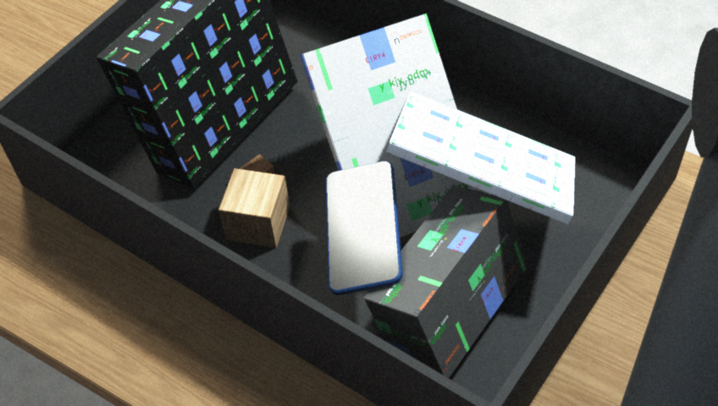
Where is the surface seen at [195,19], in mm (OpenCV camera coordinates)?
(-165, -186, 1028)

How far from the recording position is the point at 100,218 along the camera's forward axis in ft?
3.470

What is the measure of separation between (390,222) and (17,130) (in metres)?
0.392

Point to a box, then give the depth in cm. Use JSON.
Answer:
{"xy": [450, 279], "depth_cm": 91.4}

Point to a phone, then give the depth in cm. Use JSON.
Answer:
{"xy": [362, 228], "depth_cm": 96.0}

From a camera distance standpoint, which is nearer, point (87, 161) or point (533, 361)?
point (533, 361)

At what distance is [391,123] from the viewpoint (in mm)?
1043

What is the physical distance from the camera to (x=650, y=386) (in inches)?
22.52

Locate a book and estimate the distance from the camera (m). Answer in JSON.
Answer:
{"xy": [485, 156], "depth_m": 0.974}

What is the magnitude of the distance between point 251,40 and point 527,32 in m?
0.296

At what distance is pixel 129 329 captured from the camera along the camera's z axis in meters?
1.021

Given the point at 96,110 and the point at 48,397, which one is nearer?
the point at 96,110

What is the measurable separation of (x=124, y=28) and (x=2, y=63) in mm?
203

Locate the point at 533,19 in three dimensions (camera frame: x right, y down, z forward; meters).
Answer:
(0.411, -0.433, 2.394)

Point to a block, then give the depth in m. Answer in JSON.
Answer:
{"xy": [254, 207], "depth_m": 1.032}

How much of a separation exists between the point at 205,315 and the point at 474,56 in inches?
16.40

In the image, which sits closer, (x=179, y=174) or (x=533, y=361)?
(x=533, y=361)

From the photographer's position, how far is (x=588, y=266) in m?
0.900

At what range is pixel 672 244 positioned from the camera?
105.2 cm

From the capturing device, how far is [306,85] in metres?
1.205

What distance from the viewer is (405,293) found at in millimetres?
910
